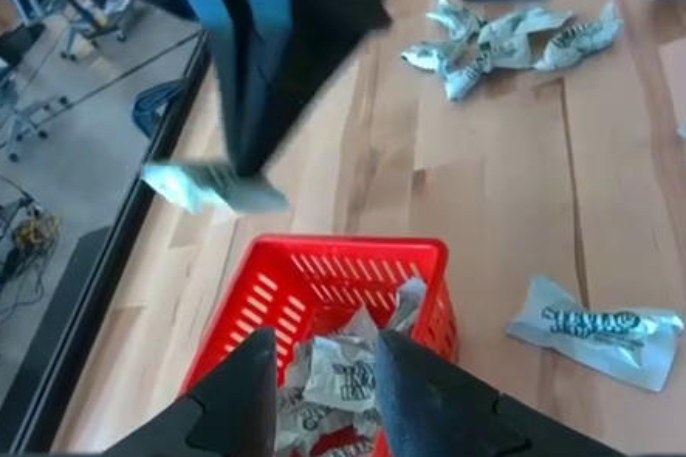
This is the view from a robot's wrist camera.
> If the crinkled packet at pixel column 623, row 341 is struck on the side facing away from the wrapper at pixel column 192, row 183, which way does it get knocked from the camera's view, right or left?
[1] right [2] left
2
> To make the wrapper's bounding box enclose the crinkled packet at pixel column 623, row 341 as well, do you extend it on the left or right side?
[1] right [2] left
1
